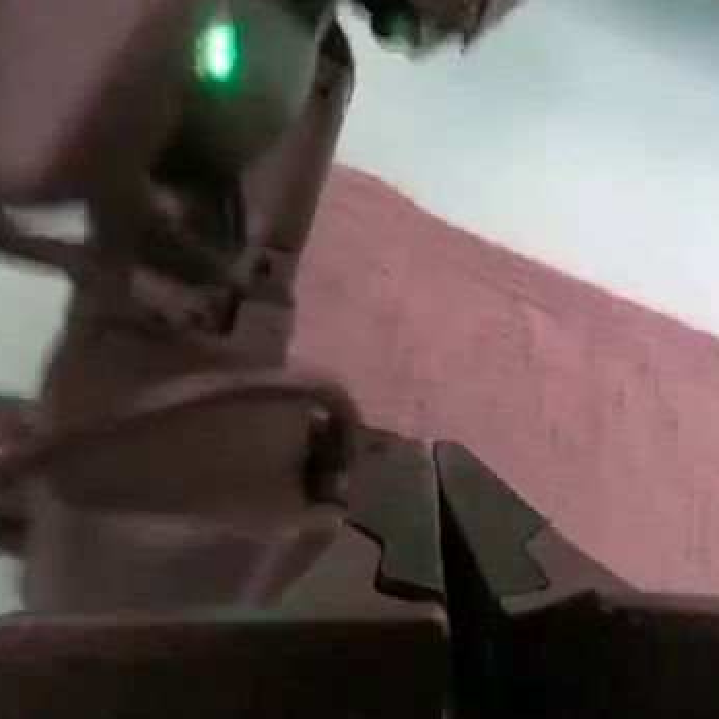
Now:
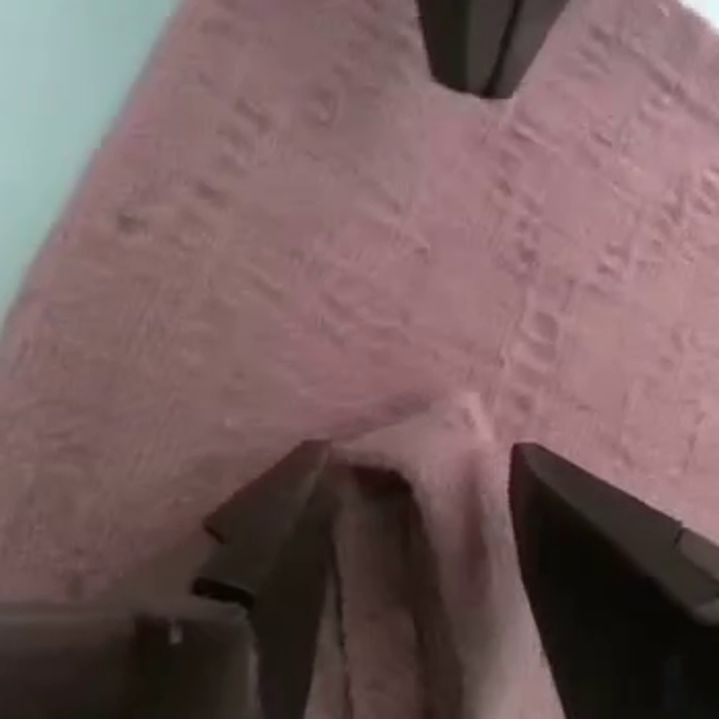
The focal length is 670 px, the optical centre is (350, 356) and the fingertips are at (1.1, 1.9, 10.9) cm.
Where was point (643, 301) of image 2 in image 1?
[472, 386]
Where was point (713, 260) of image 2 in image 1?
[510, 360]
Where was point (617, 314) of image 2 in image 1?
[457, 394]
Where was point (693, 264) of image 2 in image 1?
[498, 364]
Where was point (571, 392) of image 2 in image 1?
[435, 434]
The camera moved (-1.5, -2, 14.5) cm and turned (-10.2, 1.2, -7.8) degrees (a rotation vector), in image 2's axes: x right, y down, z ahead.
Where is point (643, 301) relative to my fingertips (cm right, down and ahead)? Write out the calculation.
Same point in image 1: (472, 386)
Lens distortion: small
Corrected for the turn = (472, 386) rotated by (10.2, -1.2, 7.8) degrees = (461, 282)
Disparity in x = 461 − 643 = -182 px
Pixels from centre = 461 − 350 = 111 px
Depth = (focal length × move right − pixels from centre × move ahead) ÷ disparity = (670 × (-1.5) − 111 × 14.5) ÷ (-182) = (-1005 − 1609.5) ÷ (-182) = -2614.5 ÷ (-182) = 14.4 cm
Right of the camera = (x − centre x) × depth ÷ focal length = (643 − 350) × 14.4 ÷ 670 = 6.3 cm
Down from the camera = (y − centre y) × depth ÷ focal length = (301 − 356) × 14.4 ÷ 670 = -1.2 cm
From the fingertips = (right, down, depth) − fingertips = (6.3, -1.2, 14.4) − (1.1, 1.9, 10.9) = (5.2, -3.1, 3.5) cm
Is that point where the fingertips would close? no
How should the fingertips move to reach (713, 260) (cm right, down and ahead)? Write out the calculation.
Same point in image 1: (510, 360)
Lens distortion: small
Corrected for the turn = (510, 360) rotated by (10.2, -1.2, 7.8) degrees = (503, 261)
Disparity in x = 503 − 713 = -210 px
Pixels from centre = 503 − 350 = 153 px
Depth = (focal length × move right − pixels from centre × move ahead) ÷ disparity = (670 × (-1.5) − 153 × 14.5) ÷ (-210) = (-1005 − 2218.5) ÷ (-210) = -3223.5 ÷ (-210) = 15.3 cm
Right of the camera = (x − centre x) × depth ÷ focal length = (713 − 350) × 15.3 ÷ 670 = 8.3 cm
Down from the camera = (y − centre y) × depth ÷ focal length = (260 − 356) × 15.3 ÷ 670 = -2.2 cm
From the fingertips = (right, down, depth) − fingertips = (8.3, -2.2, 15.3) − (1.1, 1.9, 10.9) = (7.2, -4.1, 4.4) cm
Is that point where the fingertips would close? no
